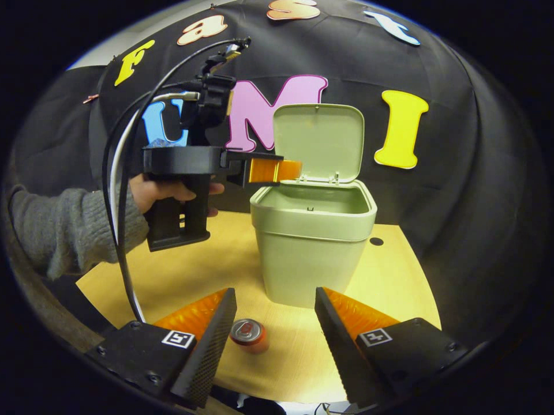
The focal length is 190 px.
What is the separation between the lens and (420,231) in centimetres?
60.8

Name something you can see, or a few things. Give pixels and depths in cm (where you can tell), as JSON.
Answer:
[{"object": "pale green desktop bin", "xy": [313, 242], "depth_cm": 26.3}, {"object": "wooden table", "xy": [181, 276], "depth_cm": 45.0}, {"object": "pop can", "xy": [249, 334]}]

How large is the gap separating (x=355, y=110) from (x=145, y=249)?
31.84 inches

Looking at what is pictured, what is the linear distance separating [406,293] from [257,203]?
0.46 metres

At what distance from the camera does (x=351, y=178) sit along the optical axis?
38.1 centimetres

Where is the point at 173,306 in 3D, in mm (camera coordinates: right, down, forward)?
(-254, 274, 344)

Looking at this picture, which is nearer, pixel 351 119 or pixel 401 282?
pixel 351 119

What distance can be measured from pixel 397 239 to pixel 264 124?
647mm

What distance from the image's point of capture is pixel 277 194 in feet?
1.45

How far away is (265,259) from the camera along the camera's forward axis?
0.31 meters

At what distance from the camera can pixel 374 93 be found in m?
0.38

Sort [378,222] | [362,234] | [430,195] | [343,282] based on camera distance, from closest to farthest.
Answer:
[362,234], [343,282], [430,195], [378,222]

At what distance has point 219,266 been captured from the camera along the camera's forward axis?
50.3cm

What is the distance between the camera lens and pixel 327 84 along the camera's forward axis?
0.41 m

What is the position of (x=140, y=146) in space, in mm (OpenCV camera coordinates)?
(-604, -320, 619)

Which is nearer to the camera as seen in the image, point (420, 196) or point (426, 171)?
point (426, 171)

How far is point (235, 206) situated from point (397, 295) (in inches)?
28.47

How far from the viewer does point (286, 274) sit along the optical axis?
0.32 meters
